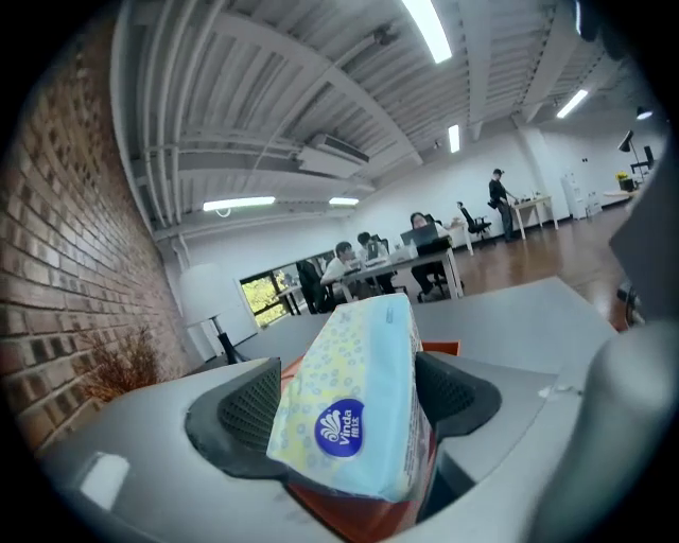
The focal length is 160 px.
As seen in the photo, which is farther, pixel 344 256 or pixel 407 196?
pixel 407 196

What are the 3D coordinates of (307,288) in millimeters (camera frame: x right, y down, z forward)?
(-516, 250, 2312)

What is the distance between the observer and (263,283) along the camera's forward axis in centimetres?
366.3

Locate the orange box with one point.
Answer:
(355,510)

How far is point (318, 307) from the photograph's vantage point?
7.204 feet

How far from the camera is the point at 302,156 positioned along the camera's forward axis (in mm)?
2072

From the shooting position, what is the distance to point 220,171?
1.624 meters

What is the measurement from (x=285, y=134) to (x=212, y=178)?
4.091ft

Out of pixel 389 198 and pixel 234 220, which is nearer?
pixel 234 220

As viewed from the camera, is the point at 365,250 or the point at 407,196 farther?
the point at 407,196

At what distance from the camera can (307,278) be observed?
2276 millimetres

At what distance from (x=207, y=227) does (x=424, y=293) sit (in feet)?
12.543

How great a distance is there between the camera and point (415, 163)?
3.589 m

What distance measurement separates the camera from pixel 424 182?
369.1 centimetres

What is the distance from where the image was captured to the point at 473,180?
2998 millimetres

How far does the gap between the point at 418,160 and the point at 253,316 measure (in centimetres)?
556.0

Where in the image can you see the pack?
[355,407]

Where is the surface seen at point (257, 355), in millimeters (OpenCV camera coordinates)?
(-325, 322, 530)

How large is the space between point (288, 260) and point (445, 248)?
3714 millimetres
